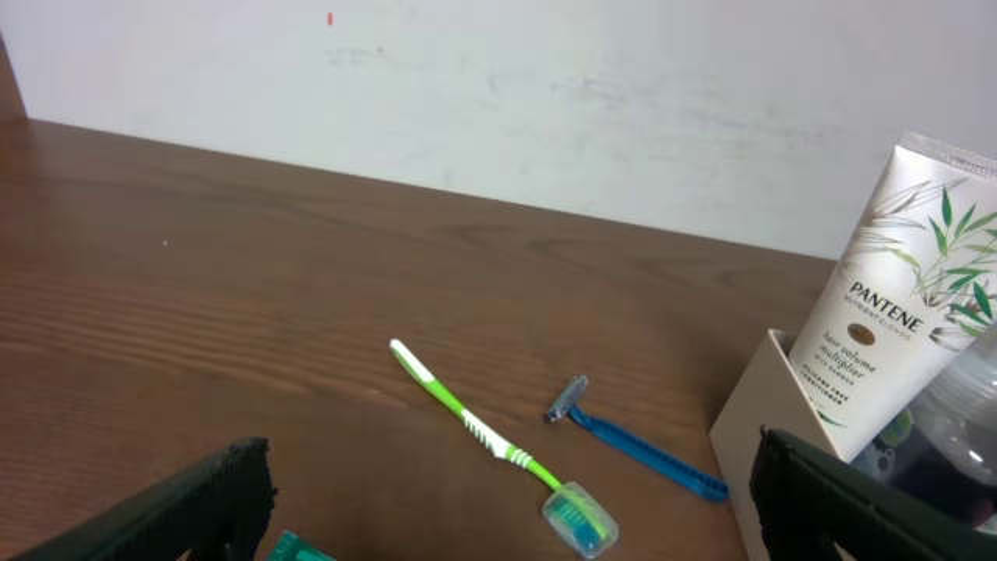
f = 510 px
How far are the fingers' ends from the green toothbrush at (475, 429) (m)? Leave out the unit.
0.219
How far do the arm's fingertips sit from the blue razor at (639, 449) (m)? Leave out the unit.
0.250
